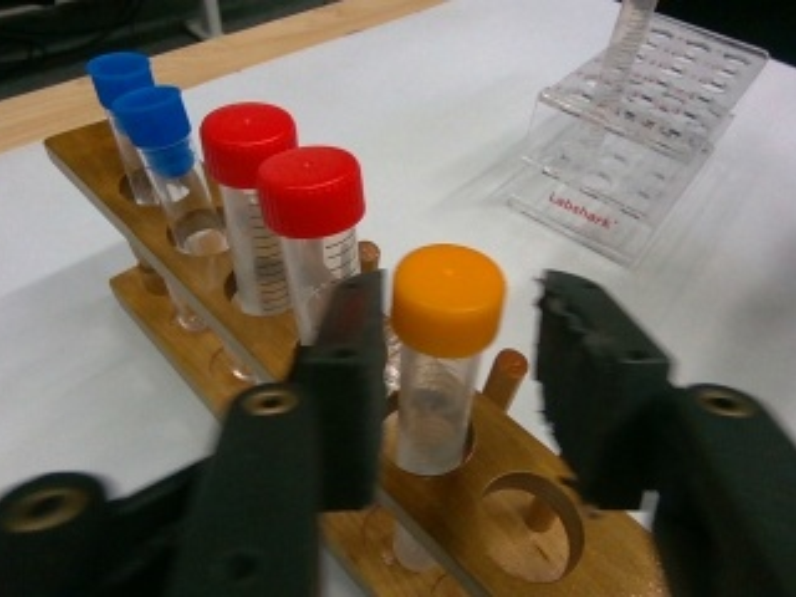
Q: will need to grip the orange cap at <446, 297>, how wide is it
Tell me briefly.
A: Close to 1.6 cm.
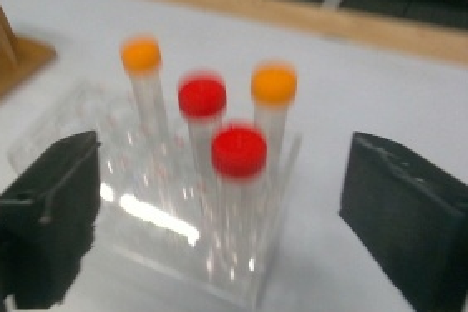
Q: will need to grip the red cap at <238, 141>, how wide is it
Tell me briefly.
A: Close to 1.9 cm.
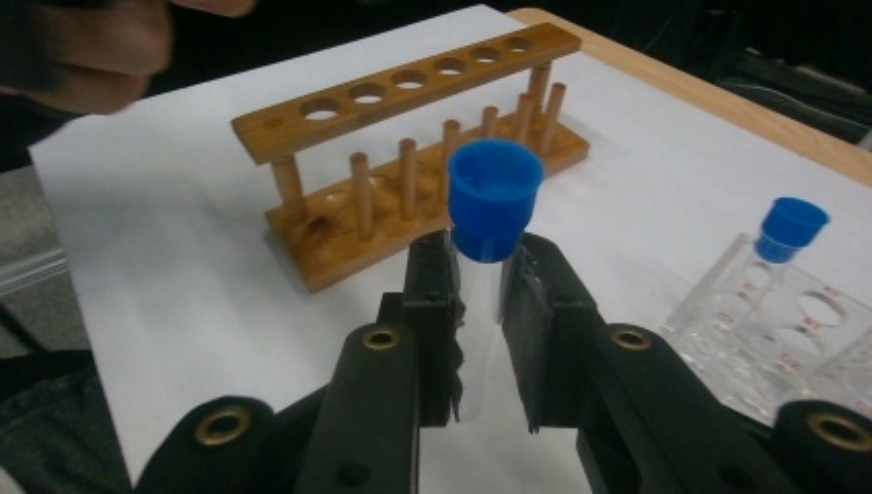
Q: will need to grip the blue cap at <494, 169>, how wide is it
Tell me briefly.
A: Close to 1.2 cm.
